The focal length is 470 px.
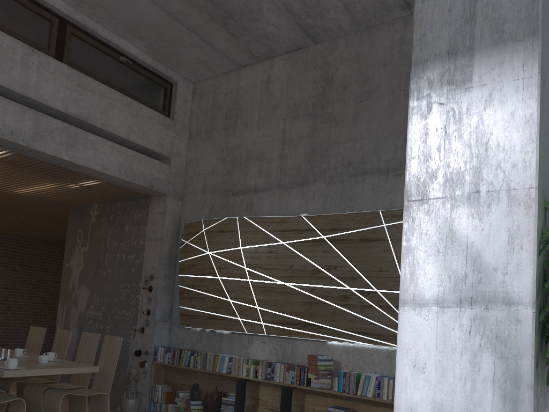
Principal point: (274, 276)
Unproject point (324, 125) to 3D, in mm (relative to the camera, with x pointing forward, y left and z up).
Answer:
(5911, -624, 1905)

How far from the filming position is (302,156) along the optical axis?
6050 millimetres

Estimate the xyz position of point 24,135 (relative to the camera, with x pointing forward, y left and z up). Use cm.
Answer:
(527, 280, 158)

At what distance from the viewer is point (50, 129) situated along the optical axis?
550cm

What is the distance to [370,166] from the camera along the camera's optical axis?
18.0 ft

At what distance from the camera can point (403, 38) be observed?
5424 mm

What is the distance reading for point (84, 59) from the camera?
19.6 ft

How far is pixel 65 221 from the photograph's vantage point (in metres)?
9.88

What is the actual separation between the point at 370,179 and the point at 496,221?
4.15m

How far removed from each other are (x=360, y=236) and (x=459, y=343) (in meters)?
4.03

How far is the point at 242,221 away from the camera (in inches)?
243

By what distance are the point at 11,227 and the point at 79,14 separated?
694 cm

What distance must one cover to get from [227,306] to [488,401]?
196 inches

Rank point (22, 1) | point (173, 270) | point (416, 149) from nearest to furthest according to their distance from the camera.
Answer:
point (416, 149) < point (22, 1) < point (173, 270)

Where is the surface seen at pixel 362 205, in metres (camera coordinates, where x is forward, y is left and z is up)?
(5.48, -1.02, 0.84)

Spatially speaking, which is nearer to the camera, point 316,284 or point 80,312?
point 316,284

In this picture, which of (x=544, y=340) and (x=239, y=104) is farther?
(x=239, y=104)

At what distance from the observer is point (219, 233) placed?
6301mm

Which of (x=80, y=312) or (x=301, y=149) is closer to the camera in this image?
(x=301, y=149)

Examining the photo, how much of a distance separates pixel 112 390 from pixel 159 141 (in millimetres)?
3797

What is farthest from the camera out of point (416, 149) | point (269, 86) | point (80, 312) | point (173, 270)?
point (80, 312)

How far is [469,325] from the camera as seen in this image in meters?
1.45

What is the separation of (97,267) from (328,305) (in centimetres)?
421
